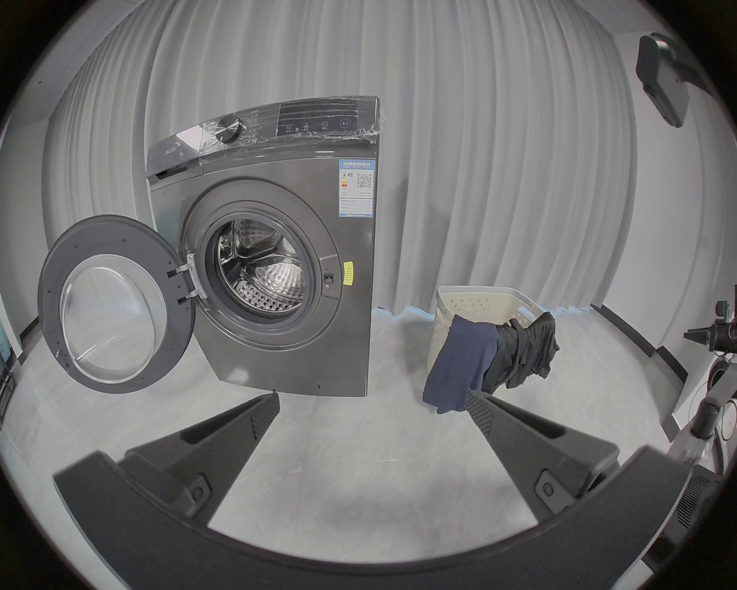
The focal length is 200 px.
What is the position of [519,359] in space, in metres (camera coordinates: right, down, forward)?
(0.459, 0.198, 0.494)

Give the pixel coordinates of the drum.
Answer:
(261,269)

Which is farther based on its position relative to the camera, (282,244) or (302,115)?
(282,244)

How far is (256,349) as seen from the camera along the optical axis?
0.552 m

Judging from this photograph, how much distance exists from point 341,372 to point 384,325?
52.6 centimetres

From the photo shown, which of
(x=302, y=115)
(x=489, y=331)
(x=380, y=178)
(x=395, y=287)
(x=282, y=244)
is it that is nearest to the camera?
(x=302, y=115)

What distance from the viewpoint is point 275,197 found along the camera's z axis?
36.5 cm

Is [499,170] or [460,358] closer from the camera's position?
[460,358]

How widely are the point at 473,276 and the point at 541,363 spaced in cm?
60.9

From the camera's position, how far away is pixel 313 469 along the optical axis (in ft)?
1.453

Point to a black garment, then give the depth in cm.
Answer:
(526, 350), 48.9 cm

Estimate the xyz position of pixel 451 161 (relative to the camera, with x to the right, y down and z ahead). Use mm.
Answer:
(390, -615, 778)

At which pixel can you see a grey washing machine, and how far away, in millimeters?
[306,307], 484 millimeters

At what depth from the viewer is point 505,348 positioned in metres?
0.459

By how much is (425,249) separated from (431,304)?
0.323m

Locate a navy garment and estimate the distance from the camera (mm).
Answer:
(459, 362), 498 mm

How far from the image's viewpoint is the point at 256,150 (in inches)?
12.00

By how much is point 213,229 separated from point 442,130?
1004 millimetres

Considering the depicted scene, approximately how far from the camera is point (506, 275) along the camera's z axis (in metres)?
1.045

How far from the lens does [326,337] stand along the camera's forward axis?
1.716ft

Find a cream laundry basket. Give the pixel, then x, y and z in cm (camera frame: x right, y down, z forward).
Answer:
(480, 300), at (45.6, 2.4, 73.7)

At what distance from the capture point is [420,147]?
29.81 inches
